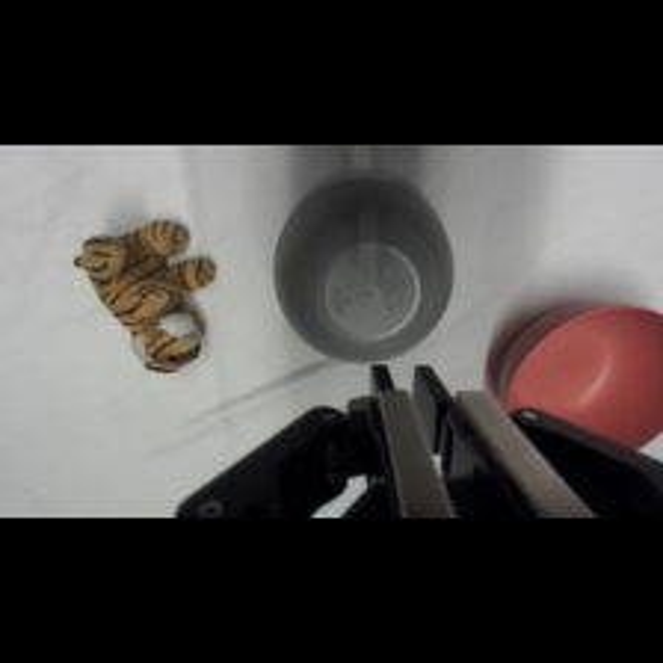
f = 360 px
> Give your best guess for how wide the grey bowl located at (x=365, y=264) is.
155 millimeters.
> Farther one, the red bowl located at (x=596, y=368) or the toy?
The red bowl.
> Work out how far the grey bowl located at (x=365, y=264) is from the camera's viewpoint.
293 millimeters.
